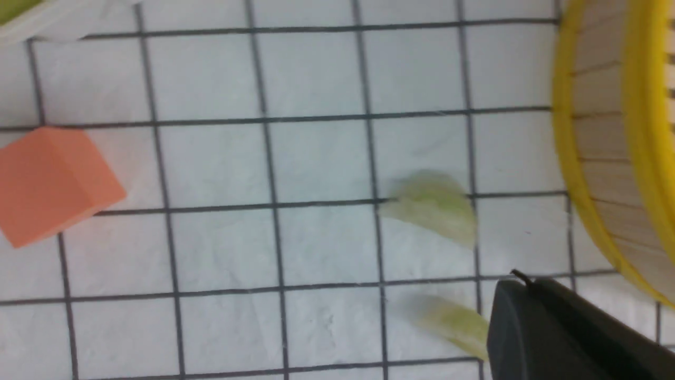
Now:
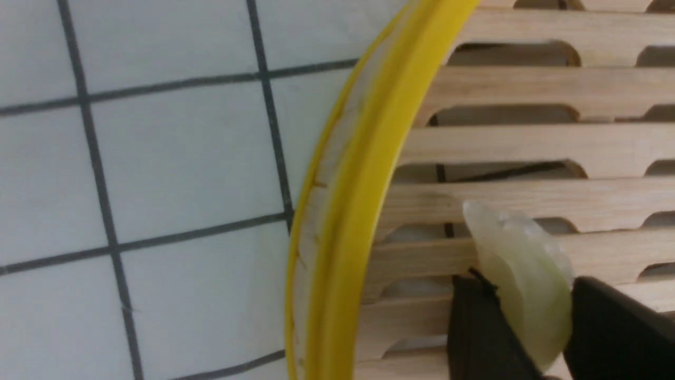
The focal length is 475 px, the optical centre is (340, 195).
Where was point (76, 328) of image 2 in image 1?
[420, 85]
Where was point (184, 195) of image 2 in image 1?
[488, 15]
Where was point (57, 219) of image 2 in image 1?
[419, 18]
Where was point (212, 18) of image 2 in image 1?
out of view
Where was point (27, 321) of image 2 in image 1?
[395, 76]
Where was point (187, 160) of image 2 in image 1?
out of view
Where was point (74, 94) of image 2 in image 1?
out of view
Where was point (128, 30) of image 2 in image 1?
out of view
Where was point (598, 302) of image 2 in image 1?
on the gripper
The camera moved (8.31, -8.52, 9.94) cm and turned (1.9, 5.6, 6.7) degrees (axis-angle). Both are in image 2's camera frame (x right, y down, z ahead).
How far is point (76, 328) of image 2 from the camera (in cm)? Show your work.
In image 1: (420, 85)
Lens distortion: small
Without the rotation = (420, 85) rotated by (-1.9, -5.6, -6.7) degrees = (360, 97)
Disparity in x = 360 - 76 = 284 px
Pixels from centre = 360 - 340 = 20 px
Depth = (focal length * move right - pixels from centre * move ahead) / disparity = (475 * 8.31 - 20 * 9.94) / 284 = (3947.25 - 198.8) / 284 = 3748.45 / 284 = 13.2 cm
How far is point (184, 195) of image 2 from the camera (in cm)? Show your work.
In image 1: (488, 15)
Lens distortion: small
Without the rotation = (488, 15) rotated by (-1.9, -5.6, -6.7) degrees = (417, 24)
Disparity in x = 417 - 184 = 233 px
Pixels from centre = 417 - 340 = 77 px
Depth = (focal length * move right - pixels from centre * move ahead) / disparity = (475 * 8.31 - 77 * 9.94) / 233 = (3947.25 - 765.38) / 233 = 3181.87 / 233 = 13.7 cm
